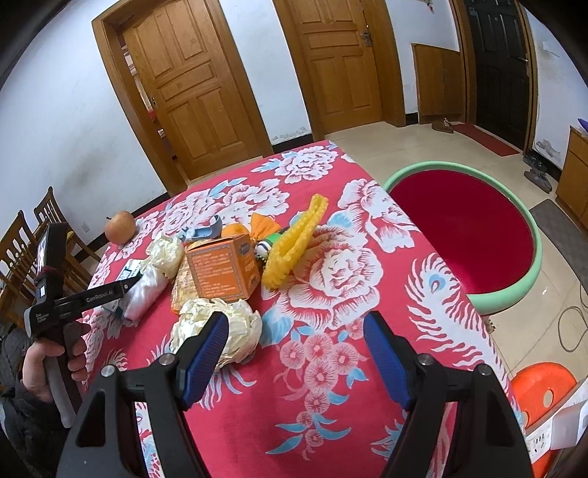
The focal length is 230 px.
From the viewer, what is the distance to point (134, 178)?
1.511 m

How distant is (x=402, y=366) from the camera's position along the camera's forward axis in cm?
6.9

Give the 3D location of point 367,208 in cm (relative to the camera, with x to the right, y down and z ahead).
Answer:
(8.3, -5.4, 24.5)

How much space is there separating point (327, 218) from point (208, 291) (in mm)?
150

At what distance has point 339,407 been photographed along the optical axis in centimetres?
12.3

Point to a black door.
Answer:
[500,66]

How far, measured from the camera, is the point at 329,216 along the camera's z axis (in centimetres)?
25.1

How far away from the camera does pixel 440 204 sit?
32.3cm

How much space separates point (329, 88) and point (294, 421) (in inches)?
87.35

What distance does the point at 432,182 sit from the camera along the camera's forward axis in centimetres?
30.1

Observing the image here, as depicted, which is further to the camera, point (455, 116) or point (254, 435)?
point (455, 116)

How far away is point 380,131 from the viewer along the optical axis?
1.743 meters

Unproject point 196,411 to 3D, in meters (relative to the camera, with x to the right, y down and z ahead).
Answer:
(-0.079, 0.125, 0.136)

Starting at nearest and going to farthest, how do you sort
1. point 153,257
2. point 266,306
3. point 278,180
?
point 266,306 → point 153,257 → point 278,180

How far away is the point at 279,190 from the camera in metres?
0.319

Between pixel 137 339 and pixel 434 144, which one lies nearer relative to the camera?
pixel 137 339

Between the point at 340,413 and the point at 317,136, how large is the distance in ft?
6.473

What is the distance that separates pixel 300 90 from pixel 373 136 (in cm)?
74.3
